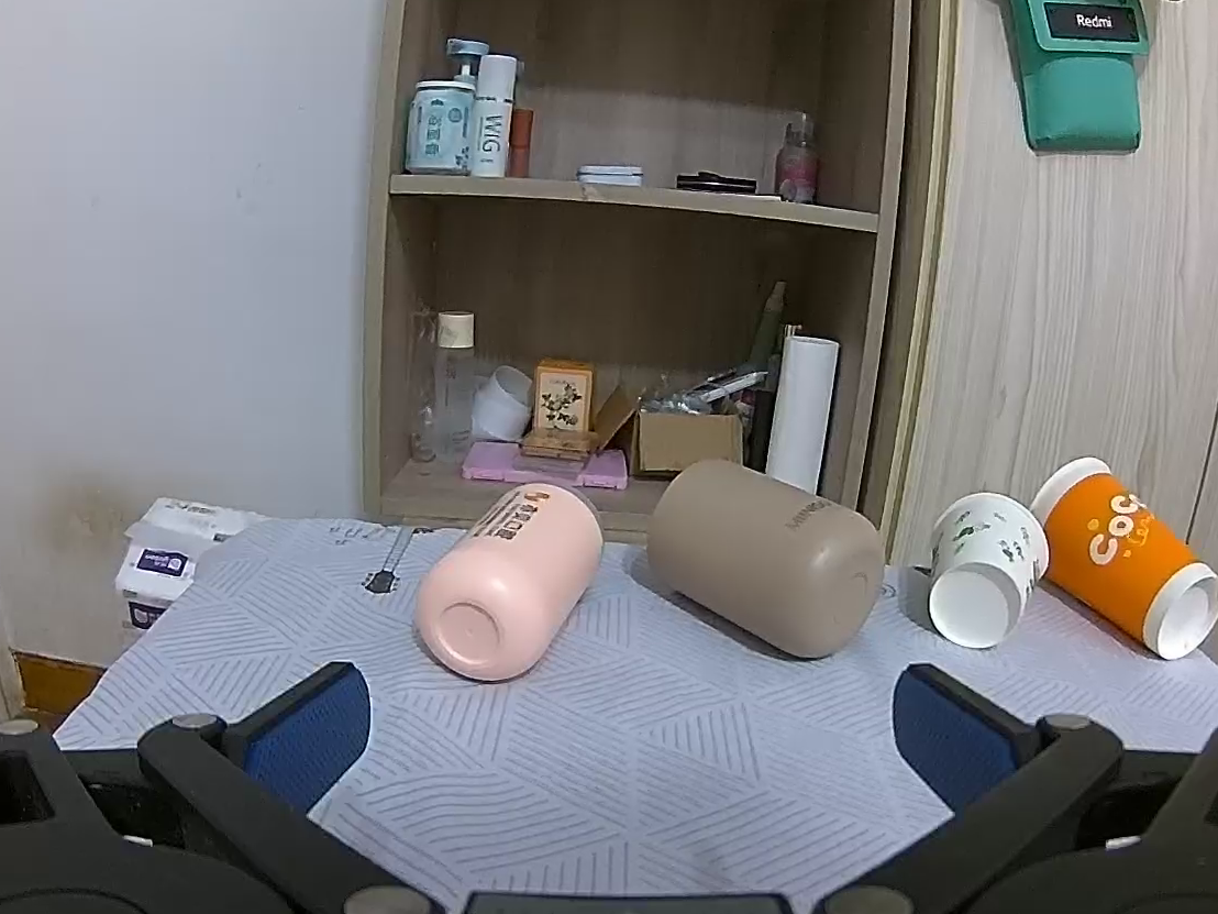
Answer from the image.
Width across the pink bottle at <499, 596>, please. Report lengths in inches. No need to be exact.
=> 2 in
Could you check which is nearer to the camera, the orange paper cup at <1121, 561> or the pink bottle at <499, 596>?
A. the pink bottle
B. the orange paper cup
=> A
